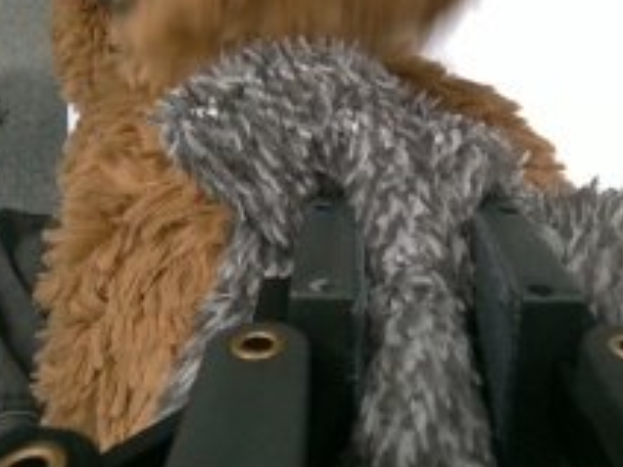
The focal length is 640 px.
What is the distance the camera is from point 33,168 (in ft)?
4.077

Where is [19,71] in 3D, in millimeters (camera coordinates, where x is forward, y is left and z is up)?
(1413, 639, 355)

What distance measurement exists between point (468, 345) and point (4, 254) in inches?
15.06

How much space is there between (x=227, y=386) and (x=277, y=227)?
0.143 feet

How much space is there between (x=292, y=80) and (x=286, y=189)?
2.6cm

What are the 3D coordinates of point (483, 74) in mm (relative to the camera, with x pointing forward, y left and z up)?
(287, -79, 73)

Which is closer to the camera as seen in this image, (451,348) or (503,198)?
(451,348)

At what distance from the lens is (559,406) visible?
7.2 centimetres

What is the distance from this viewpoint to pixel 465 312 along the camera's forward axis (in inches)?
3.45

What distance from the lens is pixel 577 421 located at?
0.067m

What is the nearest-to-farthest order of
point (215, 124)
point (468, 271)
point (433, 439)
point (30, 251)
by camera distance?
point (433, 439)
point (468, 271)
point (215, 124)
point (30, 251)

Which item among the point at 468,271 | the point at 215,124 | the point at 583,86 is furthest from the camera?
the point at 583,86

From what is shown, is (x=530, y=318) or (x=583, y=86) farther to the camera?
(x=583, y=86)

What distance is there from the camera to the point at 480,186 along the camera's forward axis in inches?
4.00

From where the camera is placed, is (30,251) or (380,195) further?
(30,251)

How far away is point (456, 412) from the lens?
0.243 ft

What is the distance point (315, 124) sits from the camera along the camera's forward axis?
0.114 metres

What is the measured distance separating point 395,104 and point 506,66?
19.1cm

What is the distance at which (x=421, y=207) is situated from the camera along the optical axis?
9.4 centimetres

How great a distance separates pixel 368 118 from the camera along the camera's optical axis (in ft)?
0.366

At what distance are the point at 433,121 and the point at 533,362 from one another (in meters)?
0.057

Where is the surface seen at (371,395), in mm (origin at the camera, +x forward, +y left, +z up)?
(76, -7, -19)

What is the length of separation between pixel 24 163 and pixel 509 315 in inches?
52.06
